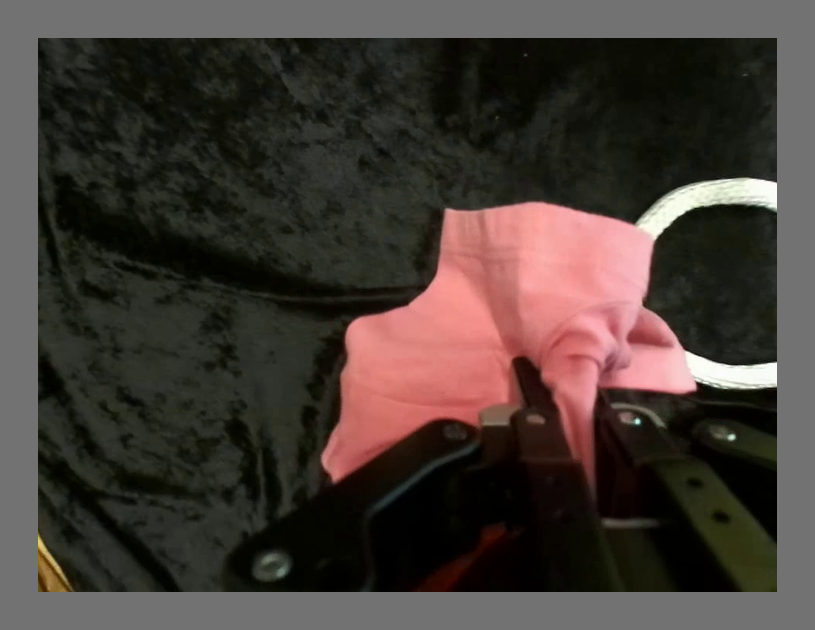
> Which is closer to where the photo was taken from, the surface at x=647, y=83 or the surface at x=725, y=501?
Pretty sure it's the surface at x=725, y=501.
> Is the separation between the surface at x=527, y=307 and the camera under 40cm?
Yep.
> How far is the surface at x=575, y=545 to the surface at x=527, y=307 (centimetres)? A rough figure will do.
I'd say 9cm.
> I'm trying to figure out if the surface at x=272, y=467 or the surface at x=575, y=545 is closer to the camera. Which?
It looks like the surface at x=575, y=545 is nearer.
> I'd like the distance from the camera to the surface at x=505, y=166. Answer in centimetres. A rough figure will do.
Roughly 29cm.
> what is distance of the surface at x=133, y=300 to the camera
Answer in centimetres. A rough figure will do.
I'd say 31cm.
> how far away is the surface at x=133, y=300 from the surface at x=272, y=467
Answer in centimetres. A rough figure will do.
My estimate is 12cm.
